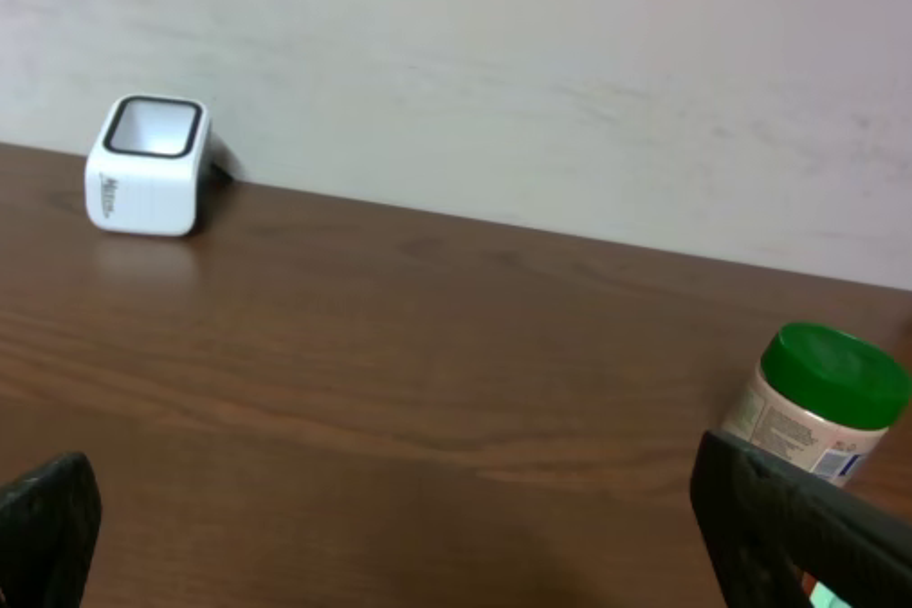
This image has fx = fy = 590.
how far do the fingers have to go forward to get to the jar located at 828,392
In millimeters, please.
approx. 179 mm

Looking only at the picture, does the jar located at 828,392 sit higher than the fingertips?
yes

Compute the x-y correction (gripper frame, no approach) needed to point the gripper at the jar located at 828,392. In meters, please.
right by 0.229 m, down by 0.106 m

